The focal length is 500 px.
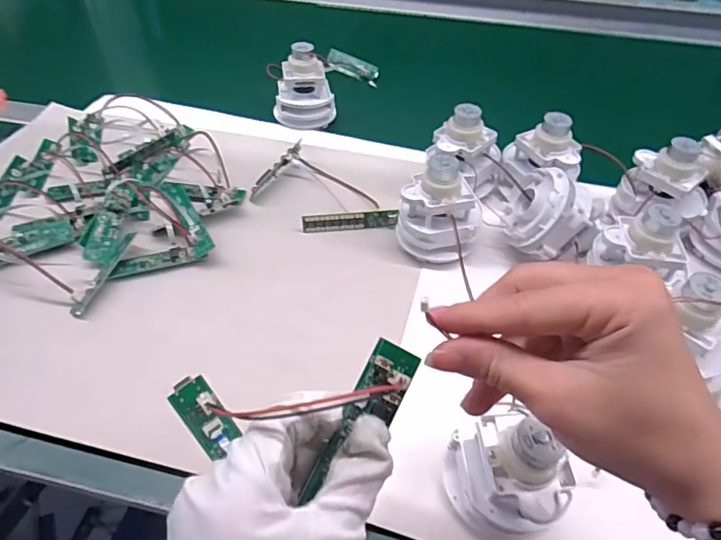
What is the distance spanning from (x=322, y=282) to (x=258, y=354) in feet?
0.279

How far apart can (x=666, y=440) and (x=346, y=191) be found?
0.374m

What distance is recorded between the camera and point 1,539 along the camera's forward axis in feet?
2.079

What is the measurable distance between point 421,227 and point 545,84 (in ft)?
1.977

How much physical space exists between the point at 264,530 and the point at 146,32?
3.866ft

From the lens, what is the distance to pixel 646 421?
158 mm

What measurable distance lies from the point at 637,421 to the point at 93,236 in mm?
425

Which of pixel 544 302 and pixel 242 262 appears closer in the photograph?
pixel 544 302

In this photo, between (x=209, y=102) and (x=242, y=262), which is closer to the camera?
(x=242, y=262)

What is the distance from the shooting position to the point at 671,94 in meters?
0.840

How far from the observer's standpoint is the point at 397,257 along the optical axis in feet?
1.449

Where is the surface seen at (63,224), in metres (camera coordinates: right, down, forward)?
(-0.262, -0.041, 0.445)

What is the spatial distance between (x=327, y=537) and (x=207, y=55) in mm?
1162

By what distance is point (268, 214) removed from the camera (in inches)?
18.70

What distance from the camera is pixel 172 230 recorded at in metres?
0.433

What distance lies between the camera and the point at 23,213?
1.581 ft

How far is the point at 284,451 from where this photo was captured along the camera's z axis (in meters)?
0.185

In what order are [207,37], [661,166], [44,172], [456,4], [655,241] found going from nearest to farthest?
1. [655,241]
2. [661,166]
3. [44,172]
4. [456,4]
5. [207,37]

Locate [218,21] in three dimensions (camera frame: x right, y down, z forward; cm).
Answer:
(-30.7, -53.8, 109.2)

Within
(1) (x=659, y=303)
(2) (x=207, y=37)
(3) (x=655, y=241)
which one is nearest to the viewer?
(1) (x=659, y=303)

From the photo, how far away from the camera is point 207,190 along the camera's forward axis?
0.476m

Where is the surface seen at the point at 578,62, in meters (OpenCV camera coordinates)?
(0.354, -0.337, 0.818)

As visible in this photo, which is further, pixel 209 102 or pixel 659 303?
pixel 209 102
